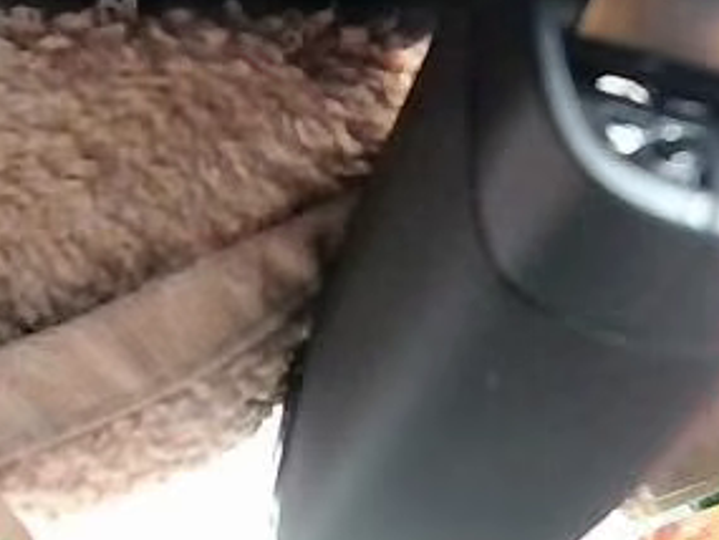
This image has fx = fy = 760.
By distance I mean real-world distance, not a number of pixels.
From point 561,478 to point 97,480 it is 2.0 in.
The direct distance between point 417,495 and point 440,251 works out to 1.1 in.
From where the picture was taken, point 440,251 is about 2.6 in away.
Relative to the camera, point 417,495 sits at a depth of 3.2 in.
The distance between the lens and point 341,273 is 3.1 in.
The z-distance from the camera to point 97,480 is 3.4 in.
